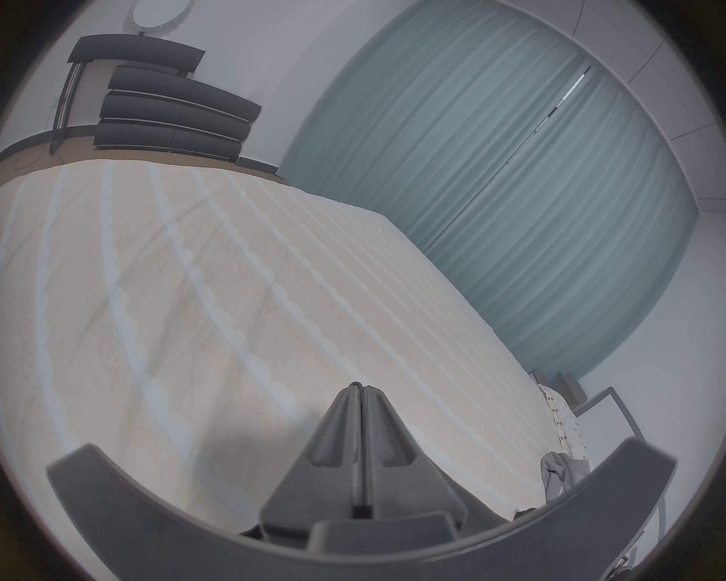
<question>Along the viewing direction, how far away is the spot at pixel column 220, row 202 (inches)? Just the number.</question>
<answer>9.8</answer>
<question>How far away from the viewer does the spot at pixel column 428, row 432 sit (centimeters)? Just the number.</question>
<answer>20.1</answer>
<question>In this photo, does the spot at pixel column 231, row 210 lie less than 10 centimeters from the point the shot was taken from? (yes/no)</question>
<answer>No</answer>
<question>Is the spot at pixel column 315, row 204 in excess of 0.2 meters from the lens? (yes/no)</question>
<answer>Yes</answer>
